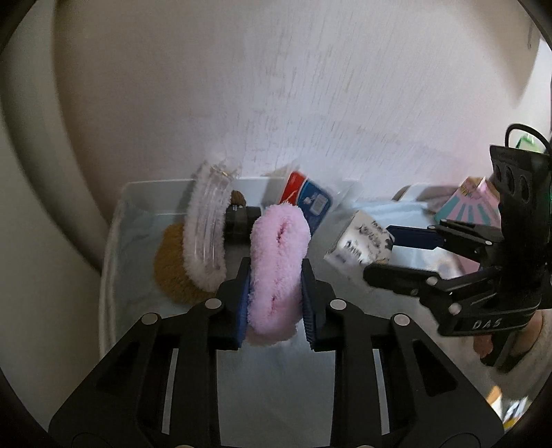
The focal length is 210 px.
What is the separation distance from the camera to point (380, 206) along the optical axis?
0.965 feet

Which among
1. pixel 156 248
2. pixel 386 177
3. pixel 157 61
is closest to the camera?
pixel 157 61

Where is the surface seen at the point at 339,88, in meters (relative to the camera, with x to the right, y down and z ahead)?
(0.057, -0.120, 0.156)

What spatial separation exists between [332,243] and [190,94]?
0.674ft

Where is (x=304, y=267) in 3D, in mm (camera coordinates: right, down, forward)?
(16, 24, 111)

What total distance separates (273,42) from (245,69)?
0.03m

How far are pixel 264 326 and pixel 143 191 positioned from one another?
0.18 metres

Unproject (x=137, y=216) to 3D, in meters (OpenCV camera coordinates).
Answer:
(-0.147, -0.007, 0.193)

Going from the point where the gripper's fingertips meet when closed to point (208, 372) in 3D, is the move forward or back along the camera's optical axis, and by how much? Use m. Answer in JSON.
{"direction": "back", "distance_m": 0.082}

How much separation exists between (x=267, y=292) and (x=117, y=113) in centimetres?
17.9

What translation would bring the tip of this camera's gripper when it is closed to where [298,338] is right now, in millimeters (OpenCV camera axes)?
(20, 61, 28)

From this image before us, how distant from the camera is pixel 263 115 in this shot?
0.546 ft

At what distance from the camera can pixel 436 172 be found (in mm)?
288

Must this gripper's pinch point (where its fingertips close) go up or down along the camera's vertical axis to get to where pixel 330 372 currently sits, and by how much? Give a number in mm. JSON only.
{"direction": "down", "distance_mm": 89}

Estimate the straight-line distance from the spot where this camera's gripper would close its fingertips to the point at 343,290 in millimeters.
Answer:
102

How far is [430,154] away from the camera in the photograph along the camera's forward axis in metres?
0.25

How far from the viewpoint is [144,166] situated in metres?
0.17

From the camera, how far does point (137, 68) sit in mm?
102

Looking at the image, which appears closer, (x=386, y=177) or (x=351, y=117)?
(x=351, y=117)

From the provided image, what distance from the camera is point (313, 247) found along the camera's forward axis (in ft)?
0.74

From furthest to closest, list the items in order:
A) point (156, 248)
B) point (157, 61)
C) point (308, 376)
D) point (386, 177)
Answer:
point (386, 177) → point (156, 248) → point (308, 376) → point (157, 61)

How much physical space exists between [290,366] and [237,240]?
0.416 feet

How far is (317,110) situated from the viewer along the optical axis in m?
0.17

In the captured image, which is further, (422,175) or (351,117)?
(422,175)

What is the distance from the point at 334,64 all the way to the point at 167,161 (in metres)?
0.17

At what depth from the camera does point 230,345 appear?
0.07 meters
